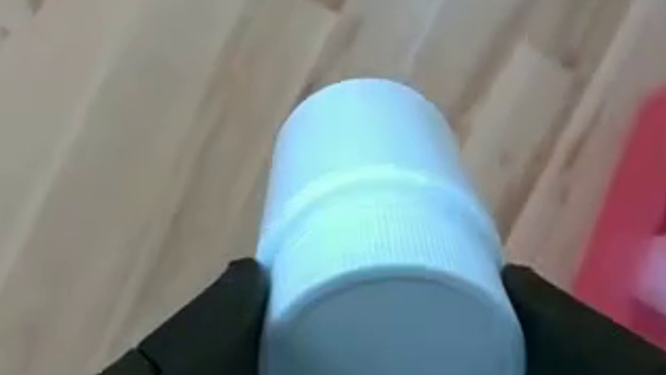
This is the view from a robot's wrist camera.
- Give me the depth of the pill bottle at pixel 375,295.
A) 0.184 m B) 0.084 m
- B) 0.084 m
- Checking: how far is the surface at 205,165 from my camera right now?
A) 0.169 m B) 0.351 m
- B) 0.351 m
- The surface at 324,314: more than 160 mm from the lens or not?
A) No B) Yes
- A) No
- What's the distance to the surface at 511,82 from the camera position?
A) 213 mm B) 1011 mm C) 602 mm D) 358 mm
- D) 358 mm
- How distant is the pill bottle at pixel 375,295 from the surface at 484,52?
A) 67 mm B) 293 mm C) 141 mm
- B) 293 mm
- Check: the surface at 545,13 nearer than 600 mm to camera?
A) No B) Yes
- B) Yes
